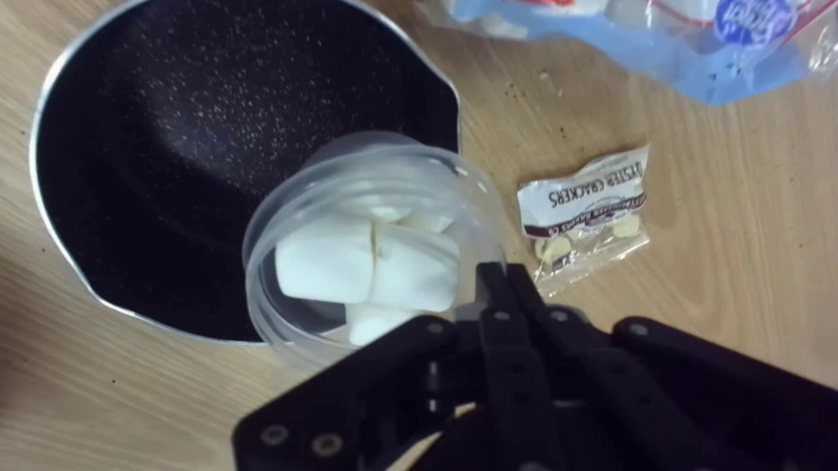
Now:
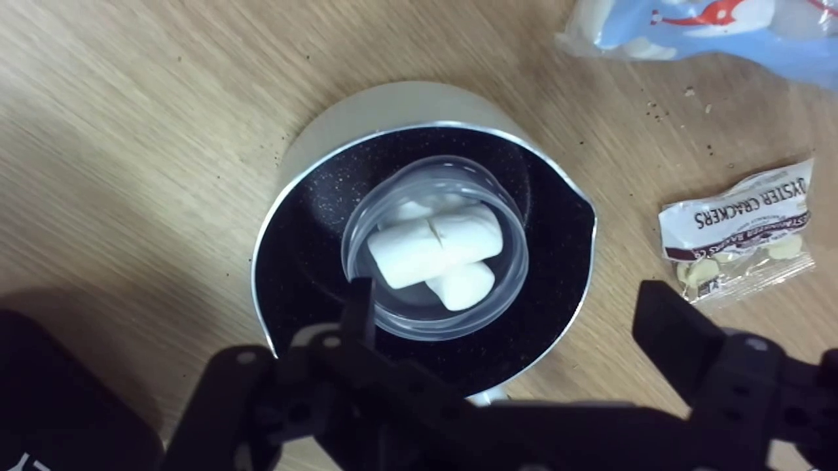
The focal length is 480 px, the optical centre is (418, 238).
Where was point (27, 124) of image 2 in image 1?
out of view
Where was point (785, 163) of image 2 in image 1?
[626, 148]
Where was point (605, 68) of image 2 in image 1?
[464, 43]
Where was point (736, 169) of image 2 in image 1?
[585, 152]
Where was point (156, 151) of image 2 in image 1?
out of view
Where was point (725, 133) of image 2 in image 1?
[576, 117]
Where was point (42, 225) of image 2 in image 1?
out of view
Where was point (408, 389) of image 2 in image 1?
on the gripper
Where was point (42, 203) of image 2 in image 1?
out of view
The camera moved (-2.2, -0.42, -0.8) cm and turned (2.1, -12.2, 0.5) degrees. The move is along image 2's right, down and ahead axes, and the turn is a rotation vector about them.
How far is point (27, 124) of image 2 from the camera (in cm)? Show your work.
Match in image 1: out of view, so can't triangulate
Depth ~ 24.4 cm
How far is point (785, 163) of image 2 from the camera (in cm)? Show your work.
Match in image 1: (626, 148)
Lens distortion: small
Corrected for the turn = (626, 148) rotated by (-2.1, 12.2, -0.5) degrees = (759, 153)
Parallax in x = 759 - 785 = -26 px
Pixels from centre = 759 - 418 = 341 px
Depth = (focal length * move right - pixels from centre * move ahead) / parallax = (480 * (-2.2) - 341 * (-0.8)) / (-26) = (-1056 - (-272.8)) / (-26) = -783.2 / (-26) = 30.1 cm
